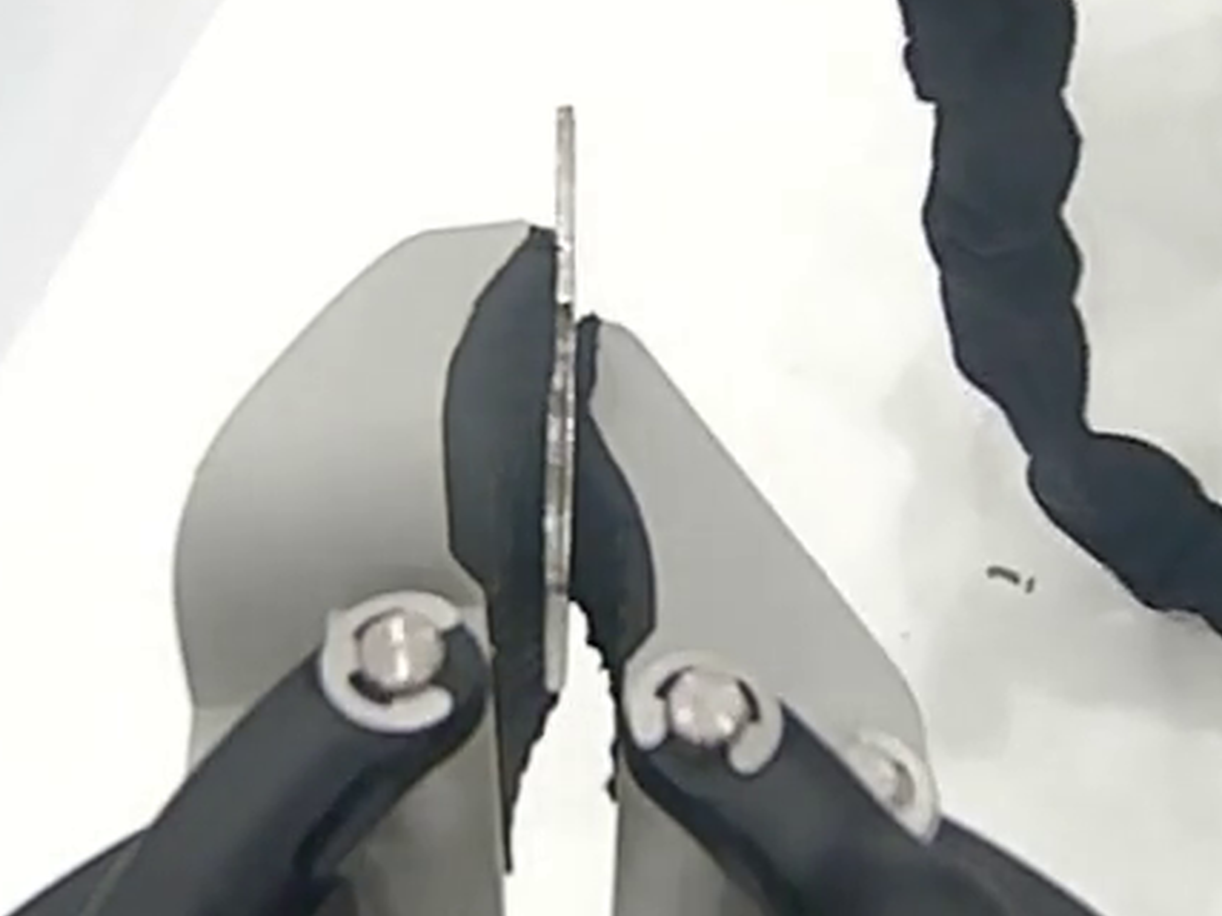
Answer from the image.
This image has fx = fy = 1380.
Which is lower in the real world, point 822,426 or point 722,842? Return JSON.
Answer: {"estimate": "point 822,426"}
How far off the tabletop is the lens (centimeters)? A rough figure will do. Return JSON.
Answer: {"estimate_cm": 31}
